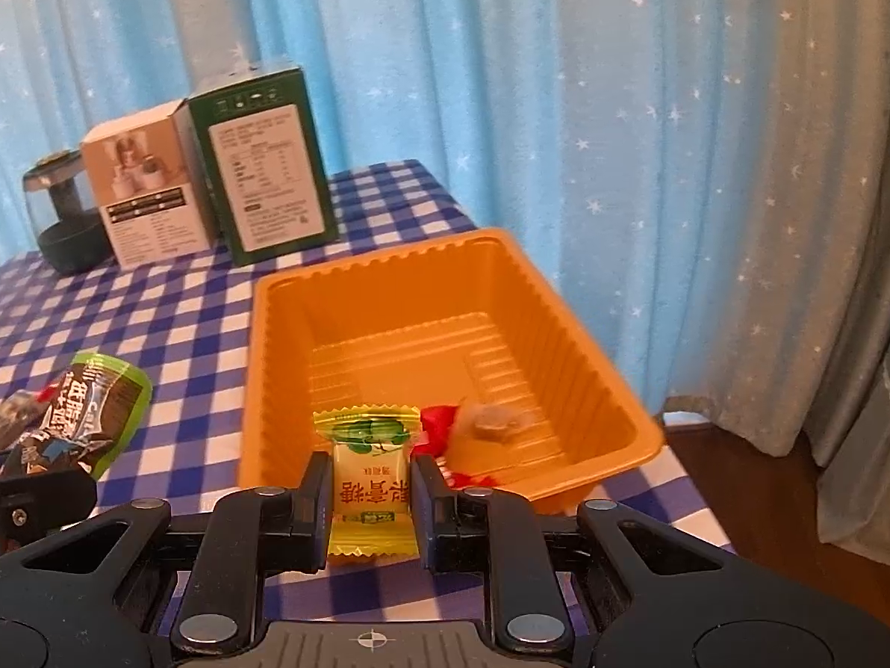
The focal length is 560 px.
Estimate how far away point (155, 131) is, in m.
0.604
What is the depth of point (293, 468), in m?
0.328
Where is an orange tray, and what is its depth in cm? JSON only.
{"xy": [590, 355], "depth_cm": 31.1}
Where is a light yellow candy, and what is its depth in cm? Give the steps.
Position in the image: (369, 482)
Edges: (367, 405), (367, 557)
Span in pixels = 557 - 405 = 152 px
Physical span ≈ 3.9 cm
Distance = focal length * physical span / span in pixels = 560 * 3.9 / 152 = 14.4 cm
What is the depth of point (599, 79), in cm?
75.0
